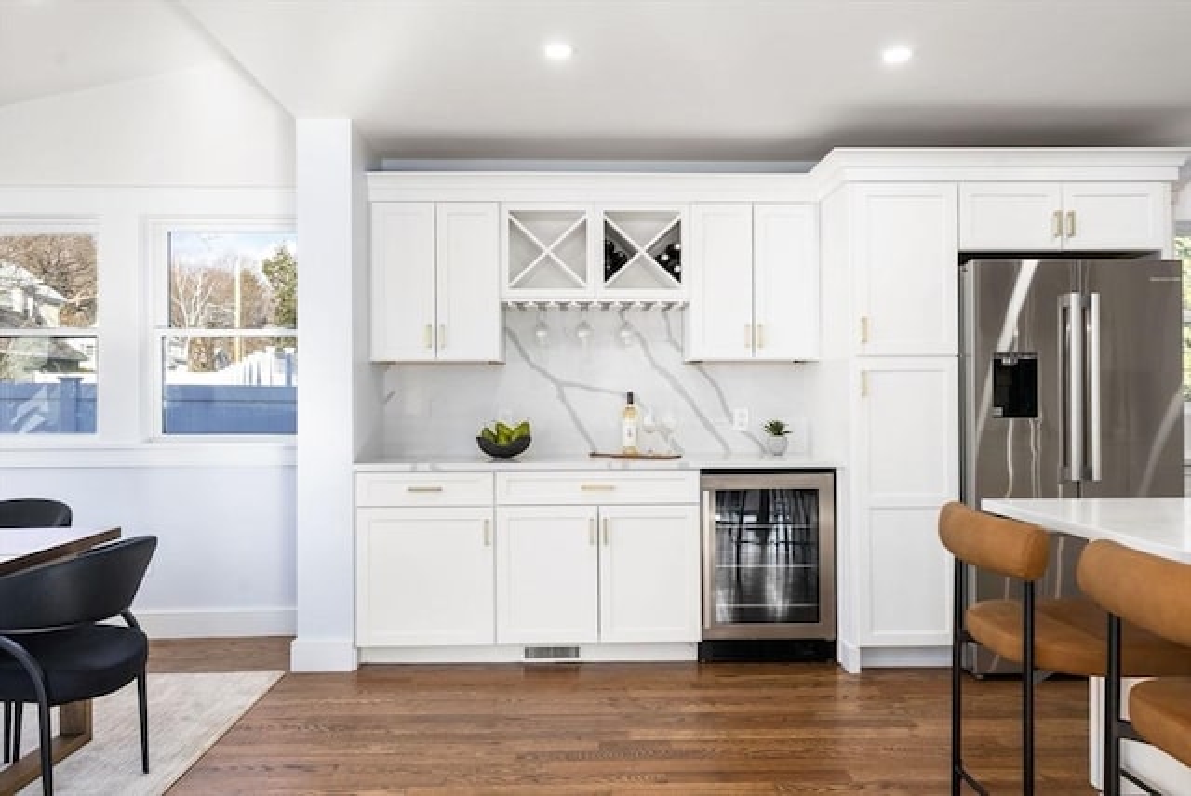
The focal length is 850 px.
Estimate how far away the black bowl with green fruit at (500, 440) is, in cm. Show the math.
Edge pixels: (476, 440), (532, 440)
True size ≈ 27.8 cm
Size in the image = 532 - 476 = 56 px
Depth = focal length × true size / size in the image = 850 × 27.8 / 56 = 422.0 cm
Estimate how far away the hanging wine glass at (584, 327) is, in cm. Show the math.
Edge pixels: (584, 307), (584, 347)
True size ≈ 21.5 cm
Size in the image = 347 - 307 = 40 px
Depth = focal length × true size / size in the image = 850 × 21.5 / 40 = 456.9 cm
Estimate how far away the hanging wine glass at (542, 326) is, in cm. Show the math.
Edge pixels: (541, 309), (541, 347)
True size ≈ 20.2 cm
Size in the image = 347 - 309 = 38 px
Depth = focal length × true size / size in the image = 850 × 20.2 / 38 = 451.8 cm
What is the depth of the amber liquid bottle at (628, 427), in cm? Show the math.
Edge pixels: (630, 391), (628, 454)
True size ≈ 32.8 cm
Size in the image = √((630 - 628)² + (454 - 391)²) = 63 px
Depth = focal length × true size / size in the image = 850 × 32.8 / 63 = 442.5 cm
